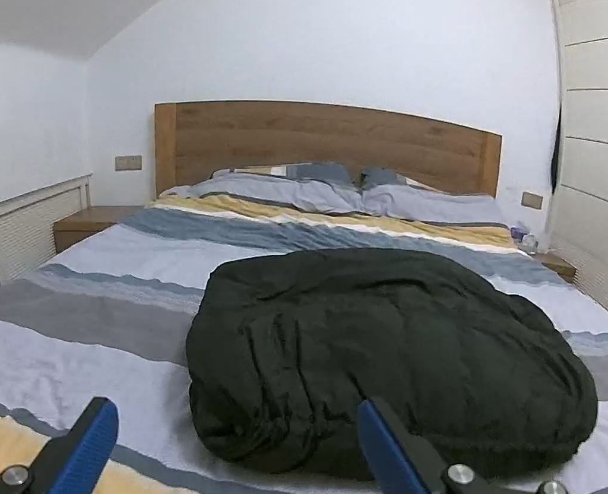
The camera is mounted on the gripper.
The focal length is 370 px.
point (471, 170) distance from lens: 183 centimeters
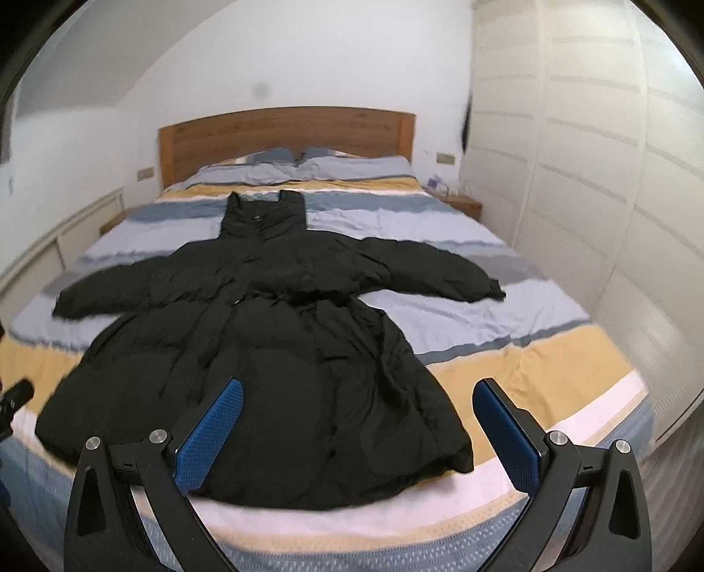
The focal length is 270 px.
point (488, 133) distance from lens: 153 centimeters
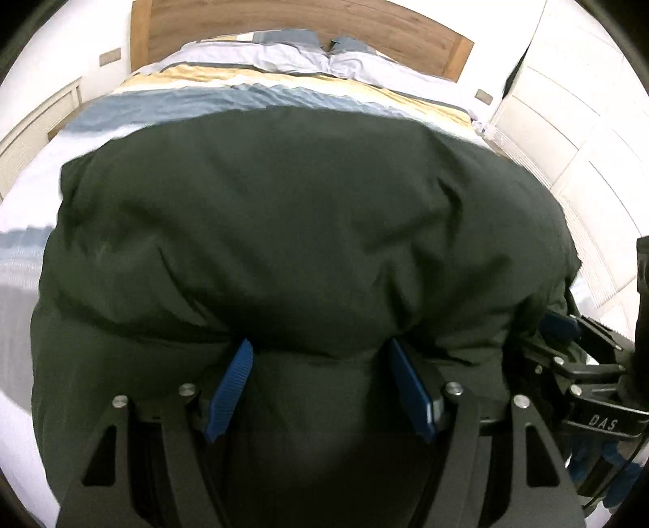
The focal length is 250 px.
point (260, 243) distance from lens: 9 centimeters
